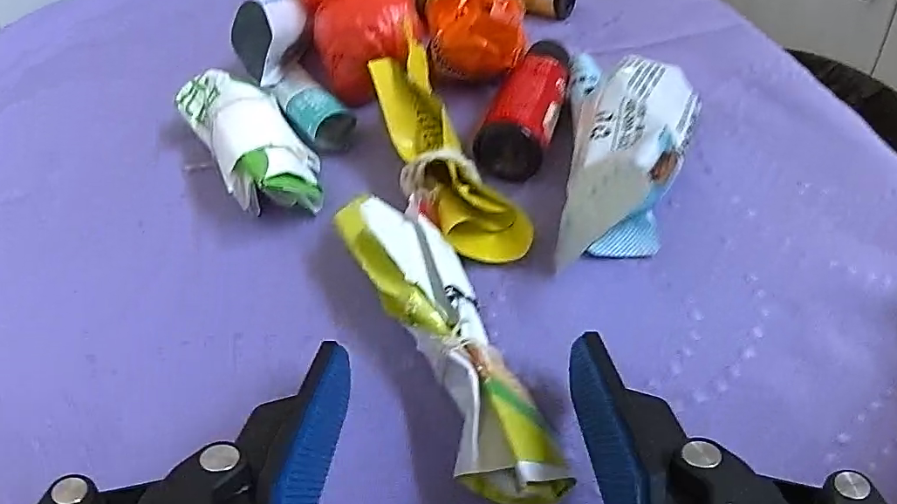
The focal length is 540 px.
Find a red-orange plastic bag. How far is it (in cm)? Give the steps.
Location: (366, 26)
Edge pixels: (323, 63), (418, 17)
Apparent size = sqrt((418 - 323)^2 + (63 - 17)^2) = 106 px
Real size: about 4.1 cm
Depth = focal length * real size / apparent size = 540 * 4.1 / 106 = 20.9 cm
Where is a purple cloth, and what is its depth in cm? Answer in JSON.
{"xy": [12, 294], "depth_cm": 14.8}
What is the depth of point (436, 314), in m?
0.124
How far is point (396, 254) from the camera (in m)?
0.131
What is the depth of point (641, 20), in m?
0.260
